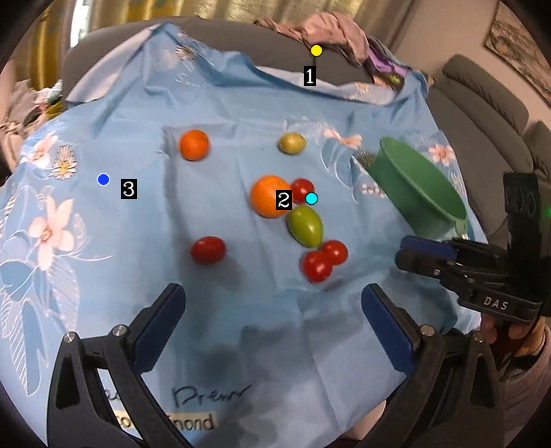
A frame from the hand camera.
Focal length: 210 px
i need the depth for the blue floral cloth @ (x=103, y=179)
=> 7.4 inches
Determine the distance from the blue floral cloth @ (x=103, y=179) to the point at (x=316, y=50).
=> 28.0 inches
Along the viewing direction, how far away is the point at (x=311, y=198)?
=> 10.9 inches
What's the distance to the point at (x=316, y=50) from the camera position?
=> 20.4 inches
